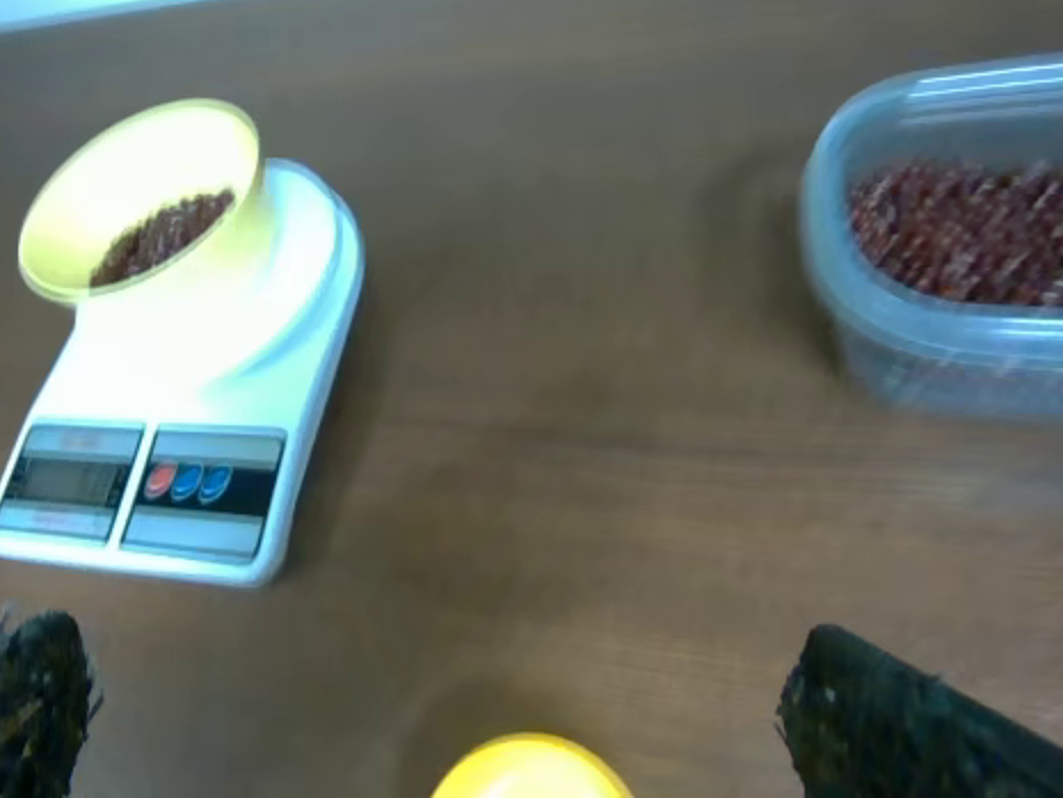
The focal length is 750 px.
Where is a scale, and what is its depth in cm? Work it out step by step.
Location: (156, 467)
Endpoints: (150, 574), (212, 102)
Apparent size = sqrt((212 - 150)^2 + (574 - 102)^2) = 476 px
Actual size: about 21.9 cm
Distance = focal length * actual size / apparent size = 750 * 21.9 / 476 = 34.5 cm
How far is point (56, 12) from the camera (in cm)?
66.3
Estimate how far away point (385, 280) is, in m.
0.386
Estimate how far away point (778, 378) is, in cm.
30.0
